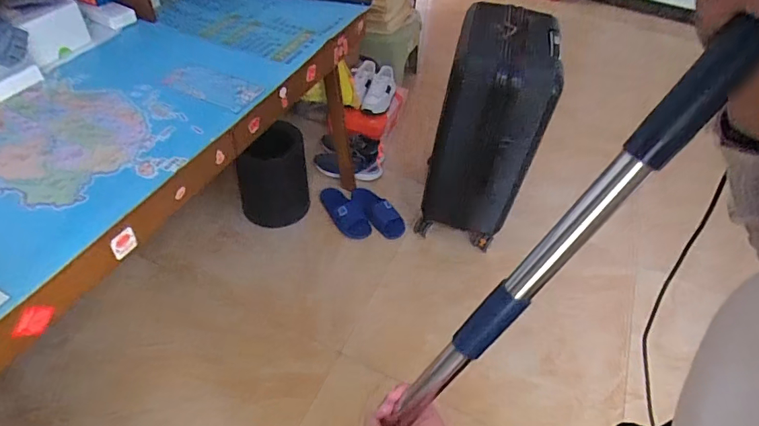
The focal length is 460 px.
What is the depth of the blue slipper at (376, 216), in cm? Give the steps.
Edges: (359, 187), (397, 238)
Real size across the line of sight ≈ 23.9 cm
Size in the image = sqrt((397 - 359)^2 + (238 - 187)^2) = 64 px
Depth = focal length * real size / size in the image = 460 * 23.9 / 64 = 171.8 cm
